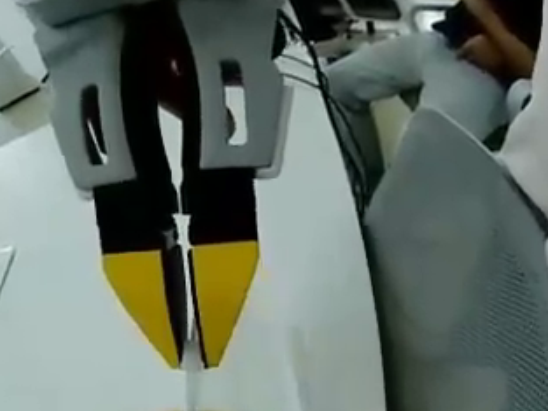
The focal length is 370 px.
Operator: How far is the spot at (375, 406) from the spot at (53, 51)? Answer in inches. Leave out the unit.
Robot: 13.8
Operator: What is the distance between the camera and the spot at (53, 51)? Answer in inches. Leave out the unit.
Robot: 4.0
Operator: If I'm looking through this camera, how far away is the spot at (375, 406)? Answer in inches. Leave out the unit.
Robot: 11.7
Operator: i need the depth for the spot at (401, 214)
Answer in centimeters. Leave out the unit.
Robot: 36.5
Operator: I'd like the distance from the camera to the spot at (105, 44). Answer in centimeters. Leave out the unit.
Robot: 10.5
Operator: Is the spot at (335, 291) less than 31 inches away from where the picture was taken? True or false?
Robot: True.
